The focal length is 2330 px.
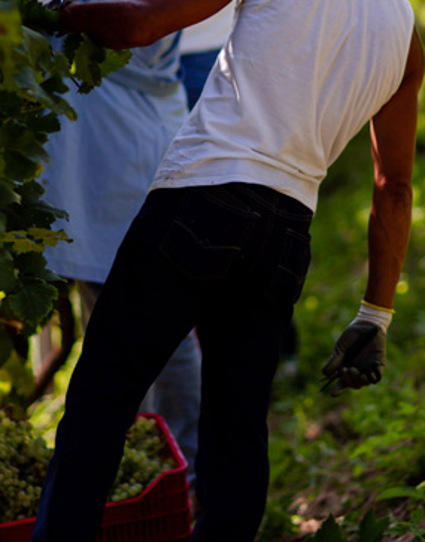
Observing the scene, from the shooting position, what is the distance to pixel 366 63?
5113mm

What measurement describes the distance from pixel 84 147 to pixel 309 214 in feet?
5.51

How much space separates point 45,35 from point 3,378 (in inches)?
73.5

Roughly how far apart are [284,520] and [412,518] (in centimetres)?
112

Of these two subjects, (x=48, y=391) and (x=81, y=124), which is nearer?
(x=81, y=124)

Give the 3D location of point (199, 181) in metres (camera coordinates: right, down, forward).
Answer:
(-0.03, -0.19, 4.98)

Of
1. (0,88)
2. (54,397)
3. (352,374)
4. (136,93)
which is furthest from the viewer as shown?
(54,397)

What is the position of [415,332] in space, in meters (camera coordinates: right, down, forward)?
(0.85, 0.26, 9.80)

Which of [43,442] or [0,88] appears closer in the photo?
[0,88]

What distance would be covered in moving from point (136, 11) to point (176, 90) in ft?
7.93

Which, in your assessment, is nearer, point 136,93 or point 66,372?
point 136,93

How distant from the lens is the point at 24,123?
470 centimetres

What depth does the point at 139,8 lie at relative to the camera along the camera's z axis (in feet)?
15.9

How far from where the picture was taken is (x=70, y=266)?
6.57 metres

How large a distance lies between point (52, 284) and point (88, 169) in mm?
1200

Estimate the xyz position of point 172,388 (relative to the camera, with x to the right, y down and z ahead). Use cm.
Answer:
(-13, 38, 748)

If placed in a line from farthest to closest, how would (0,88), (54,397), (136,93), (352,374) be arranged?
(54,397)
(136,93)
(352,374)
(0,88)

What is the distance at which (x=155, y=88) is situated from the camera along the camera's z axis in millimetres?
7040

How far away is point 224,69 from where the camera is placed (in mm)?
5143

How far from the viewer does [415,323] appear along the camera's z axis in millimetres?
9963

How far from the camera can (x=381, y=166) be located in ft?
18.6

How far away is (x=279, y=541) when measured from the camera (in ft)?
25.0

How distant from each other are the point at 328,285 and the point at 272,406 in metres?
1.88
